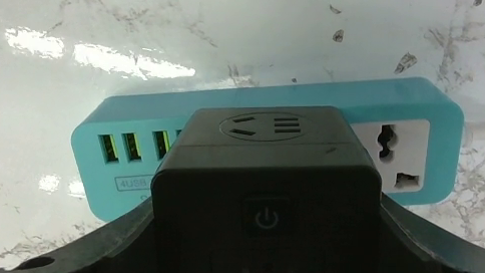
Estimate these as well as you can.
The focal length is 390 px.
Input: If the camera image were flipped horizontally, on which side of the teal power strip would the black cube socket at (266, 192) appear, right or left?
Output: left
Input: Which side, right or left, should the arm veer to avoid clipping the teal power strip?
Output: right
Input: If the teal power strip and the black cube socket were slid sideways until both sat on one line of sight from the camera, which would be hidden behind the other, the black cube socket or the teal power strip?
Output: the teal power strip
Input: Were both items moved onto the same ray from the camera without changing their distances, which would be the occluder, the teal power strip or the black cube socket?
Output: the black cube socket
